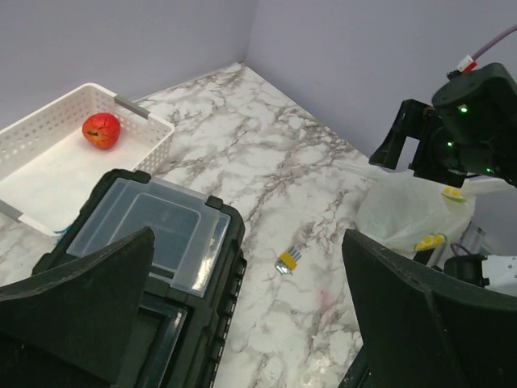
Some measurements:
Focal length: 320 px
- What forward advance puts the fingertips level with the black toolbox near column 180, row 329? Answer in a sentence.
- The approach depth from the fingertips to the black toolbox near column 180, row 329 is about 1.2 cm.
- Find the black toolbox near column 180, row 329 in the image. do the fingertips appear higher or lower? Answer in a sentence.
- In the image, the fingertips appear higher than the black toolbox near column 180, row 329.
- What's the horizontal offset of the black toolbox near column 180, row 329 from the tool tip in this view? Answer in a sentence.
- Taken left-right from the claw, the black toolbox near column 180, row 329 is located 6.8 cm left.
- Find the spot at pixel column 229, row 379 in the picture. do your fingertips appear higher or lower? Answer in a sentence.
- In the picture, the fingertips appear higher than the spot at pixel column 229, row 379.
